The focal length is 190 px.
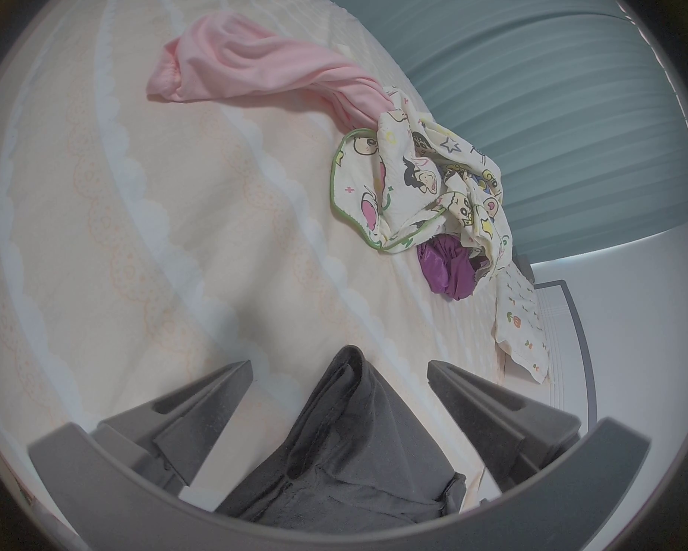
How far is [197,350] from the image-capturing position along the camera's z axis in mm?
70

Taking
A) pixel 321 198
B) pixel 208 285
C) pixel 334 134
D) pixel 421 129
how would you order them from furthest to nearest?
1. pixel 421 129
2. pixel 334 134
3. pixel 321 198
4. pixel 208 285

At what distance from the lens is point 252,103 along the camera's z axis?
0.345 ft

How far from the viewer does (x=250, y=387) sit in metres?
0.084

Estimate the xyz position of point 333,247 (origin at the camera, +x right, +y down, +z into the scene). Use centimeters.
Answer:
(-0.7, -2.0, 13.8)

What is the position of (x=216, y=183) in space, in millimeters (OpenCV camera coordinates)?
(-69, -50, 86)

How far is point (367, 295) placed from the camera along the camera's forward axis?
0.155m

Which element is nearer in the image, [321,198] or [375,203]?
[321,198]

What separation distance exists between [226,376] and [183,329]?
0.091ft

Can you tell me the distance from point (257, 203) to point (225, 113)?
74 millimetres

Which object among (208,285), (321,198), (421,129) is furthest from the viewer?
(421,129)

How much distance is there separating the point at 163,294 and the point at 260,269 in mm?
49

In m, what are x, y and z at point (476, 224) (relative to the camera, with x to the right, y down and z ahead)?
(0.133, -0.050, 0.169)

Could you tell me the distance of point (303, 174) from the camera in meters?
0.127

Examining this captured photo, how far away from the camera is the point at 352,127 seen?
17.1 cm

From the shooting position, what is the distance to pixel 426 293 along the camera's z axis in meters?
0.228

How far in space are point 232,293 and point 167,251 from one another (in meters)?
0.037

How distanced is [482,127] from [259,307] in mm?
1558

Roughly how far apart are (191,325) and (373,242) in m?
0.145

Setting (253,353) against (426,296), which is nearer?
(253,353)

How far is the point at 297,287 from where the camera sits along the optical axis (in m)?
0.113

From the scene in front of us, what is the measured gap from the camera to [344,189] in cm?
14.9

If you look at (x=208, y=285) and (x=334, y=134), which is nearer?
(x=208, y=285)
